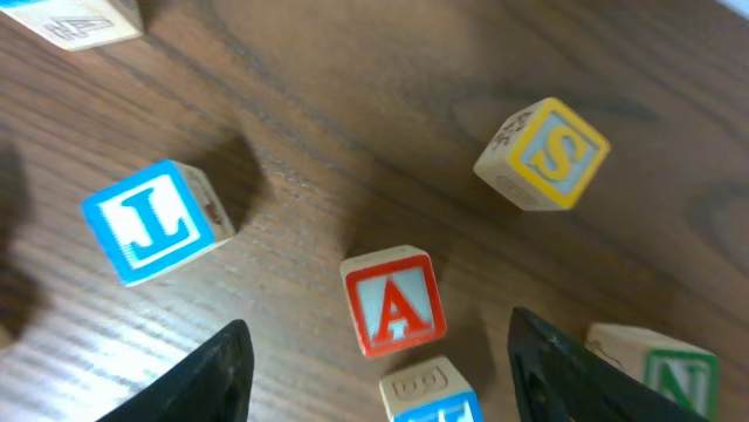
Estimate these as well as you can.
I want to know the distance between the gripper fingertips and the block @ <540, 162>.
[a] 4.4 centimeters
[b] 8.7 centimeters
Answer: b
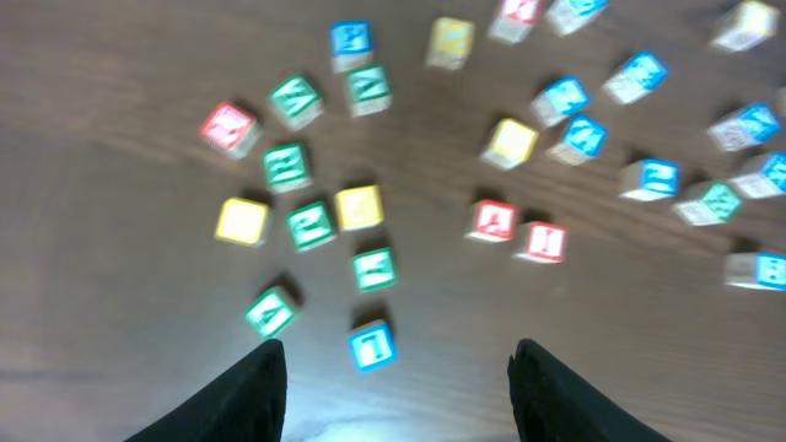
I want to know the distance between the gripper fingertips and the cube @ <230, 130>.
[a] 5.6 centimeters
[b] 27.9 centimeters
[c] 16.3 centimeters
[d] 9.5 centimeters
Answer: b
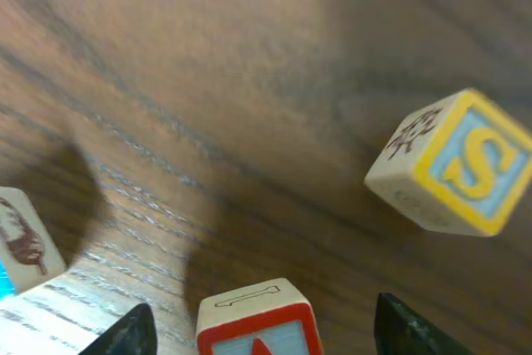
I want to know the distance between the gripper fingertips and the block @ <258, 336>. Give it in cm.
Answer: 0.7 centimeters
